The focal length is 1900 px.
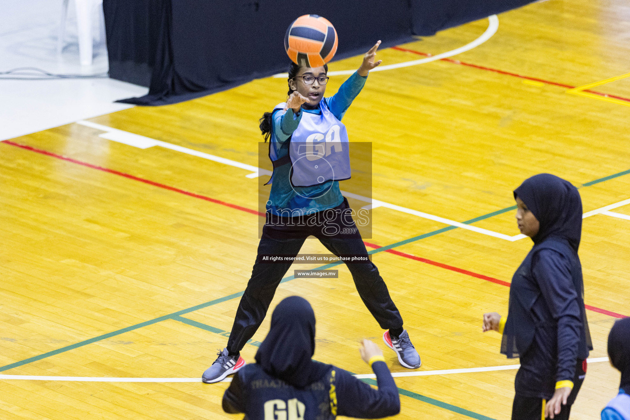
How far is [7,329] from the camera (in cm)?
1256

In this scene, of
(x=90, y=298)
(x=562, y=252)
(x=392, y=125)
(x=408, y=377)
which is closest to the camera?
(x=562, y=252)

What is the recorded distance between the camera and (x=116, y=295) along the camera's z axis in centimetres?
1361

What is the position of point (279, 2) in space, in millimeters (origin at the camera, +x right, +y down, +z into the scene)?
(-455, -2692, 24656)

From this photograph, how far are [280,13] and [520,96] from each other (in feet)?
11.4

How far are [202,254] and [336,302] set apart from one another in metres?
1.88

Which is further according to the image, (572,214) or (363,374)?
(363,374)

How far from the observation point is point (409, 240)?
15734 mm

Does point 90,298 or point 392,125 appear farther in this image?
point 392,125

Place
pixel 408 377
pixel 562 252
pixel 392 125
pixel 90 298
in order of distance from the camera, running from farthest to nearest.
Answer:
1. pixel 392 125
2. pixel 90 298
3. pixel 408 377
4. pixel 562 252

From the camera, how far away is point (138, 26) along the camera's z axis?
2353cm

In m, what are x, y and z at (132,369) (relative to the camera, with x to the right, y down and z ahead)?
(-1.11, 0.97, 11.59)

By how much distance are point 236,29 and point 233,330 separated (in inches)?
522

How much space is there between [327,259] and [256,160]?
4.14 metres

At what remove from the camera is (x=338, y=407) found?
6.69 m

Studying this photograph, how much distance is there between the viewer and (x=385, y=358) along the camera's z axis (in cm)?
1185

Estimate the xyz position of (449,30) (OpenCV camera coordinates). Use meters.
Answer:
(2.09, -2.79, 29.50)

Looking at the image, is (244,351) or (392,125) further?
(392,125)

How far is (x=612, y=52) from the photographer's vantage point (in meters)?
27.4

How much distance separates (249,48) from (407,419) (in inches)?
566

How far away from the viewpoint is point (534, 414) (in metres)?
7.93

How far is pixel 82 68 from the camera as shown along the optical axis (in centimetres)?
2553

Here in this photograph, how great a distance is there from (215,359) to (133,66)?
509 inches
